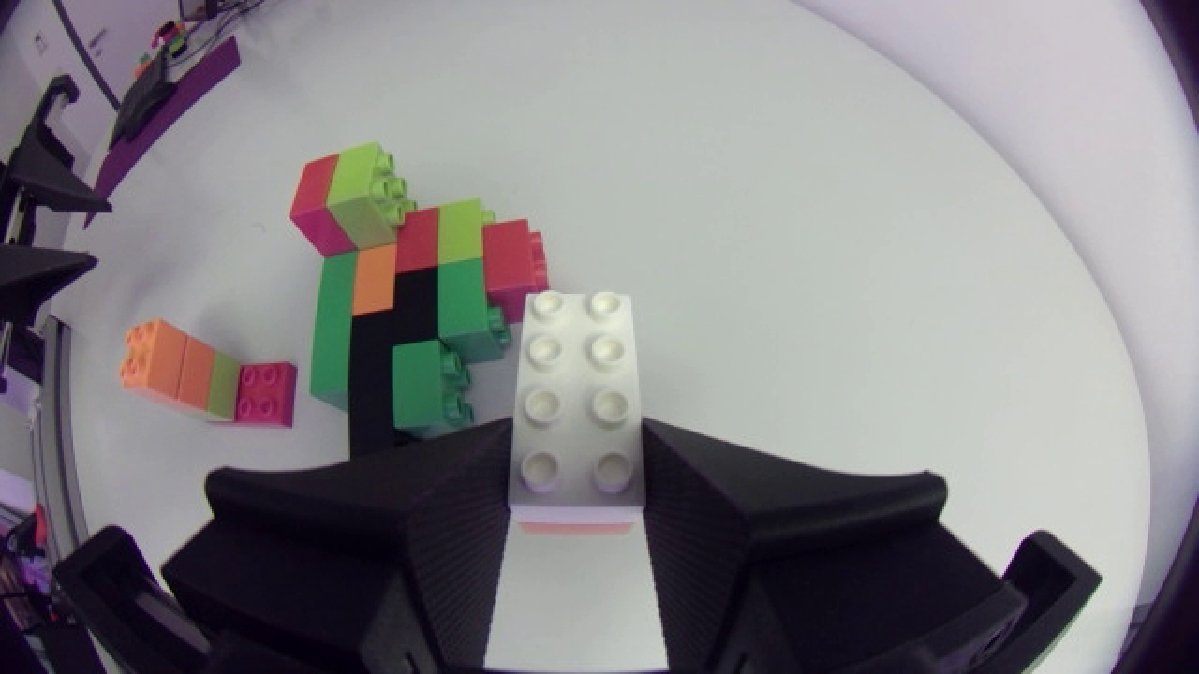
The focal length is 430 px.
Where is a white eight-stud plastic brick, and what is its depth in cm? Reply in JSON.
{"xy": [579, 394], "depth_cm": 10.8}
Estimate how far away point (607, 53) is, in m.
0.28
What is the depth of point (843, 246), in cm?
20.0
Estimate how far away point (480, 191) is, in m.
0.22
